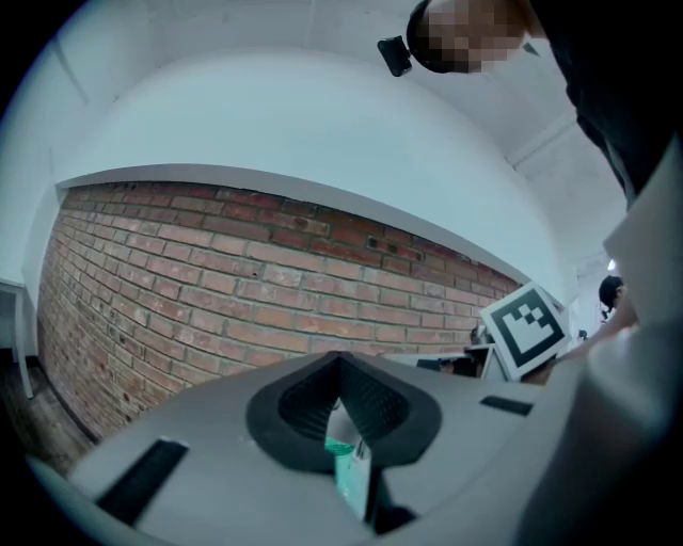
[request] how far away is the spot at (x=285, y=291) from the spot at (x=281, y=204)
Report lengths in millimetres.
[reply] Roughly 283 millimetres
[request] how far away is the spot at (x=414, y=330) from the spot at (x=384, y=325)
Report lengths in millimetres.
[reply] Roughly 121 millimetres
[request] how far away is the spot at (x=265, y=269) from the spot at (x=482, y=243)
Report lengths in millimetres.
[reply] Roughly 772 millimetres
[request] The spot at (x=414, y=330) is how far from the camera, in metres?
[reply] Roughly 0.512 metres
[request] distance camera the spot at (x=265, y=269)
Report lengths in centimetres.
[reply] Roughly 43.7 centimetres
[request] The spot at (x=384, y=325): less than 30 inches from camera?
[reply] Yes
